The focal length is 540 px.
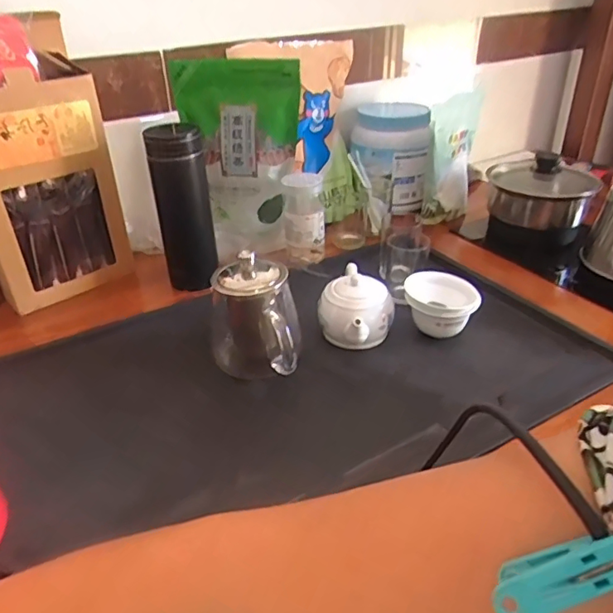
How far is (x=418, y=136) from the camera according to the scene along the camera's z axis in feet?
2.06

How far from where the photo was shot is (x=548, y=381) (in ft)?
1.74

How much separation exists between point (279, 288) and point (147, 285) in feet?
0.78

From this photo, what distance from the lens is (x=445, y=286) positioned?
577 millimetres

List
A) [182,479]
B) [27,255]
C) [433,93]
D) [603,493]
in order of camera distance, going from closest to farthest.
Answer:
[603,493] → [182,479] → [27,255] → [433,93]

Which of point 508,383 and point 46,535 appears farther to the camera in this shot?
point 508,383

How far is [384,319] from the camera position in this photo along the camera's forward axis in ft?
1.83

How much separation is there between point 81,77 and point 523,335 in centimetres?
53.8

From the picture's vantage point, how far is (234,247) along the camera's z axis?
0.68 metres

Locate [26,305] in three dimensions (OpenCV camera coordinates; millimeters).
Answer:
(-329, -1, 632)

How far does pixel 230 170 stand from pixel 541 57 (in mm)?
377

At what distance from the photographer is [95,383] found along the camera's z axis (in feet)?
1.79

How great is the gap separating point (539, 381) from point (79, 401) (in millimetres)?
452

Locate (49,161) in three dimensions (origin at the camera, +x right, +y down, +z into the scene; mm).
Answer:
(-281, -159, 589)

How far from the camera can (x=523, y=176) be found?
2.088 ft

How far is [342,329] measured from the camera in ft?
1.86

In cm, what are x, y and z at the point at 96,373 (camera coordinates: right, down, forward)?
(-21.7, 6.9, 55.7)

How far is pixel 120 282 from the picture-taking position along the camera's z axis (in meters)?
0.69

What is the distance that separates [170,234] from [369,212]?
0.822 feet

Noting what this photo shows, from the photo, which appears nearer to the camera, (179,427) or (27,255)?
(179,427)

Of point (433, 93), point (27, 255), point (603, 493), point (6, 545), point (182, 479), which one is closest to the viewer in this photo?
point (603, 493)

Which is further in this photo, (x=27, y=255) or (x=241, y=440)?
(x=27, y=255)

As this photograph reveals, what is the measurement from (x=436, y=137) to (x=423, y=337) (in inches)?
8.90
